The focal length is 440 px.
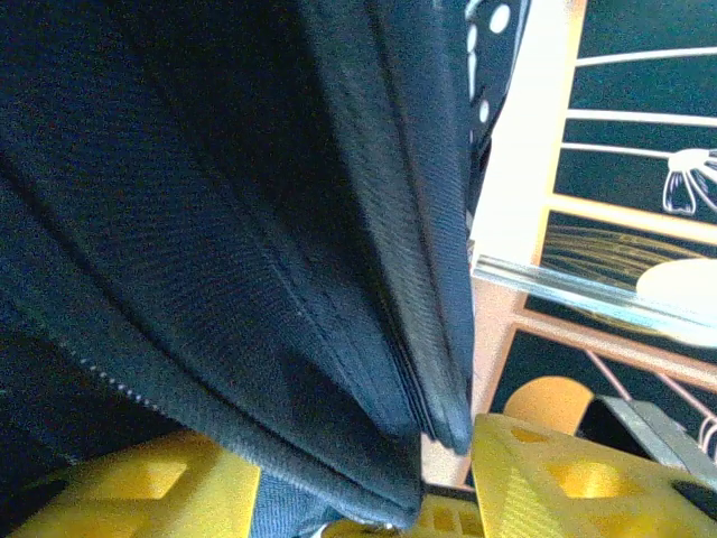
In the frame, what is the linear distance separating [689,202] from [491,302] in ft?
1.348

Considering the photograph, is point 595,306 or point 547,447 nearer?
point 547,447

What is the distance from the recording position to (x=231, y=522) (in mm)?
73

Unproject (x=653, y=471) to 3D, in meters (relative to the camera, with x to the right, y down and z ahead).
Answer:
(0.045, 0.030, 0.067)

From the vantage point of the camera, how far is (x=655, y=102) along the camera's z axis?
45.0cm

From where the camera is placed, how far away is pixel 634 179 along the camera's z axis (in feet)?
1.823

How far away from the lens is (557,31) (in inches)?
16.72

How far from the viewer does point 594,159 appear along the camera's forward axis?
0.555 metres

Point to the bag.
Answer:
[281,279]

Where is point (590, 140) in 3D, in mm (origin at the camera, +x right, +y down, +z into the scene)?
(283, -158, 530)

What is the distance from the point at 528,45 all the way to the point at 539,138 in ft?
0.455

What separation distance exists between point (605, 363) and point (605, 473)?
2.815ft

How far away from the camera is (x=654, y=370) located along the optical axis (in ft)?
2.567

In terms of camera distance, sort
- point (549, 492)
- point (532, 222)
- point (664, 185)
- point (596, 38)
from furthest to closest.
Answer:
1. point (532, 222)
2. point (664, 185)
3. point (596, 38)
4. point (549, 492)

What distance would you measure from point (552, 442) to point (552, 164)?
0.591 m

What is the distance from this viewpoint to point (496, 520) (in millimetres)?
78

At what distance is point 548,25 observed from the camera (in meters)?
0.423

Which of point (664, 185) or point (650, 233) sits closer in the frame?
point (664, 185)
